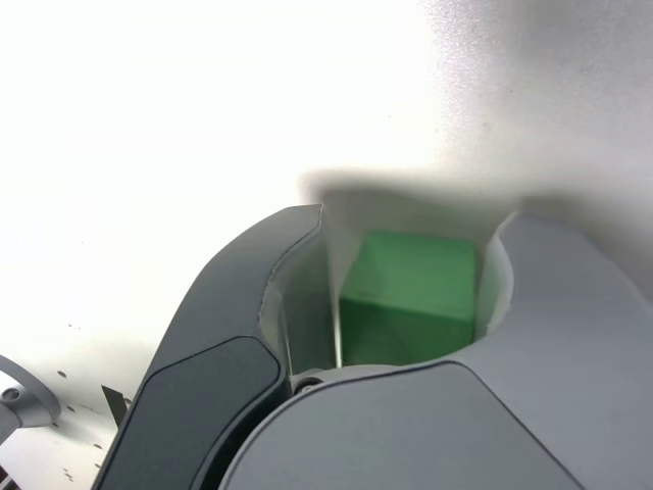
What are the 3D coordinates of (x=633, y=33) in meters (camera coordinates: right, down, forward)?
(0.075, -0.052, 0.096)

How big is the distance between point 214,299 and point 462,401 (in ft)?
0.171

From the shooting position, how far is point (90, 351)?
11.47 inches

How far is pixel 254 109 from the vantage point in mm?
139

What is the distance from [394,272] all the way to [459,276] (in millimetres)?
19

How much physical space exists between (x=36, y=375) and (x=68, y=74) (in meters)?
0.312

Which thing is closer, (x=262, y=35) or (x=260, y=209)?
(x=262, y=35)

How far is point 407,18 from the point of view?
109 mm

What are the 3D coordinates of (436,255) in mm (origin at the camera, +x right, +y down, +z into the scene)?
(36, 3, 126)

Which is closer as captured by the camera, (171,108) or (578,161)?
(578,161)

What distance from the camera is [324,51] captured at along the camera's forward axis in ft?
0.395

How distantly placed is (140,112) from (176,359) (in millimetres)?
118

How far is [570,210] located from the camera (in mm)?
125

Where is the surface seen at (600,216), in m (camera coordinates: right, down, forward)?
(0.087, -0.009, 0.124)

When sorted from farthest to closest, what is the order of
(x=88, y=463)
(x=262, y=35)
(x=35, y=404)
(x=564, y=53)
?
(x=88, y=463) → (x=35, y=404) → (x=262, y=35) → (x=564, y=53)

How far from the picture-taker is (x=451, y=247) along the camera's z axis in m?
0.129

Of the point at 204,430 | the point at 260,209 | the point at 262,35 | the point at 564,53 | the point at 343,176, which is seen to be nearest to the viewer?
the point at 204,430

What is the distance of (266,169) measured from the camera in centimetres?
15.2

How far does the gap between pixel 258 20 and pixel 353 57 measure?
0.031 m

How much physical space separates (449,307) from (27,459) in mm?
683

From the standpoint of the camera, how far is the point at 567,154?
117 millimetres

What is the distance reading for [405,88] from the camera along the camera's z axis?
0.393ft

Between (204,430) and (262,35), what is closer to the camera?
(204,430)
